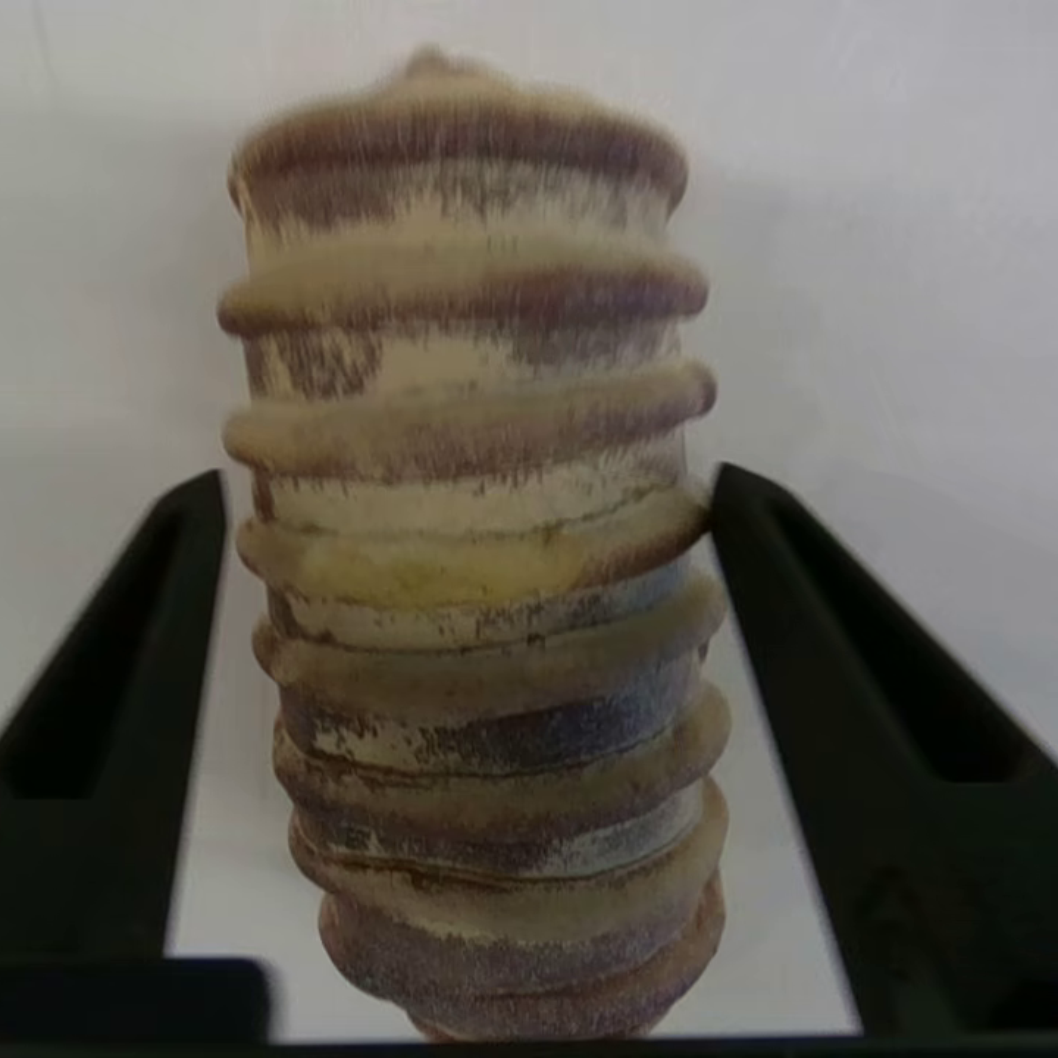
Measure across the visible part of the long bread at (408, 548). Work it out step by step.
True size ≈ 5.8 cm
Opposite edges: (241, 557), (700, 535)
Apparent size = √((700 − 241)² + (557 − 535)²) = 460 px
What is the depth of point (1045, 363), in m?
0.141
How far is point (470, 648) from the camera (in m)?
0.112
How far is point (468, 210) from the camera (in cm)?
10.4
